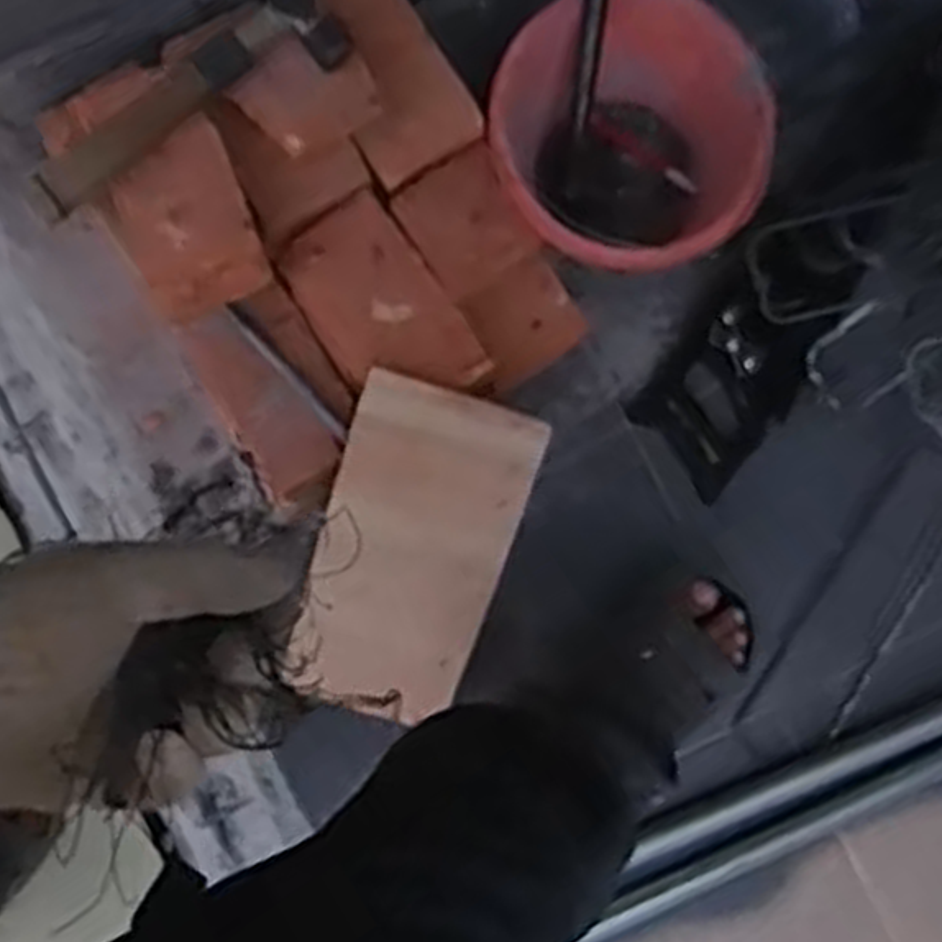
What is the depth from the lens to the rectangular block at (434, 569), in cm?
116.8
